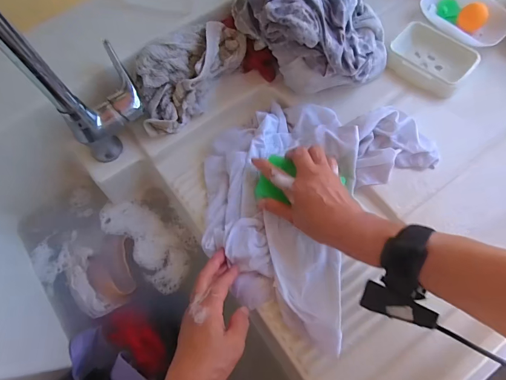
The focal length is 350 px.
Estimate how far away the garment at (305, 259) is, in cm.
44.3
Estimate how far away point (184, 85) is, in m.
0.442
